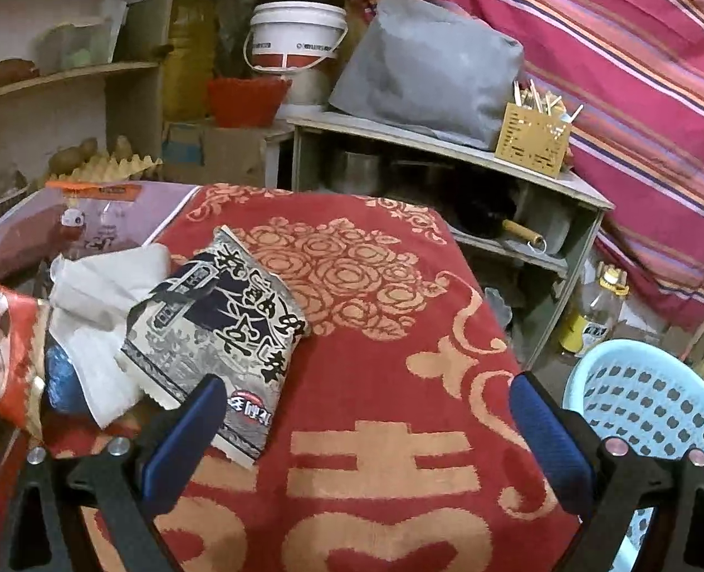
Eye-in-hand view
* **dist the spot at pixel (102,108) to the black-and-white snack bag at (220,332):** 101 centimetres
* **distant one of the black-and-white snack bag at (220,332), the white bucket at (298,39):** The white bucket
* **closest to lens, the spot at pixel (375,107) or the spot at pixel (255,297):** The spot at pixel (255,297)
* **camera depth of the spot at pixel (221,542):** 11 centimetres
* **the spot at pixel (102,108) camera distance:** 70 centimetres
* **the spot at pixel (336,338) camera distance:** 24 centimetres
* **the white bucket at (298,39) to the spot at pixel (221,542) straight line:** 103 centimetres
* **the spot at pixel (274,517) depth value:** 13 centimetres
